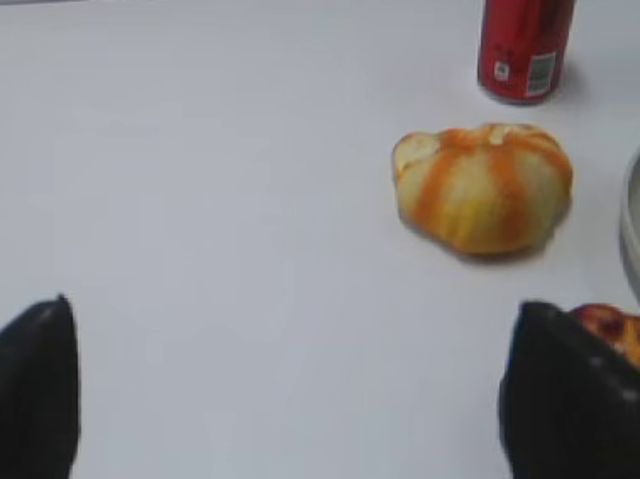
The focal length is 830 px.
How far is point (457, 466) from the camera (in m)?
0.373
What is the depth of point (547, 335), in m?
0.106
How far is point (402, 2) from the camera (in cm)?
66.7
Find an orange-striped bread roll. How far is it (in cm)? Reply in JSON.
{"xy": [486, 188], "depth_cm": 44.4}
